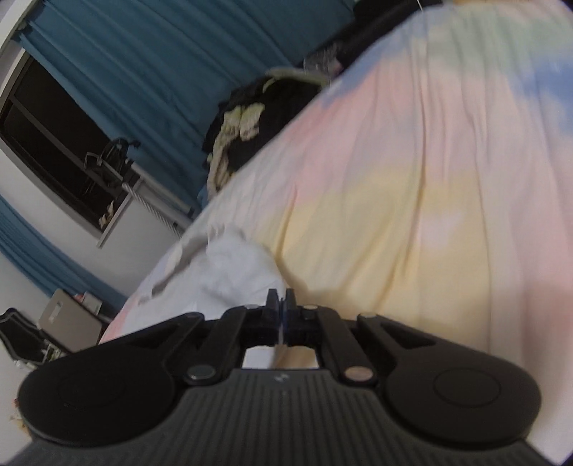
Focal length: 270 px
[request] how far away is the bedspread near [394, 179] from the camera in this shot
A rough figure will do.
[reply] The camera is 25 centimeters from the bedspread near [394, 179].
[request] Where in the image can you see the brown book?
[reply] I don't see the brown book anywhere in the frame.
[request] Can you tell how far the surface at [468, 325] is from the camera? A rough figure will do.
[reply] Somewhere near 13 centimeters.
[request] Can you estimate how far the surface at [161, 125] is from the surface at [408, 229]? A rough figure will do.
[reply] About 152 centimeters, straight-line.
